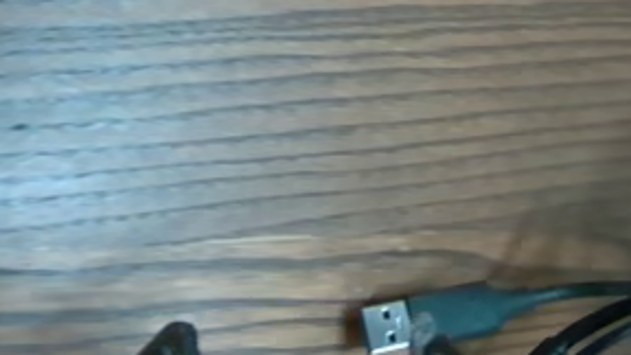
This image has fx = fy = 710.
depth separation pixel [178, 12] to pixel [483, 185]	53 mm
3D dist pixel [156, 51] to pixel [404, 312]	100 mm
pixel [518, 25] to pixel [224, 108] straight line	114 mm
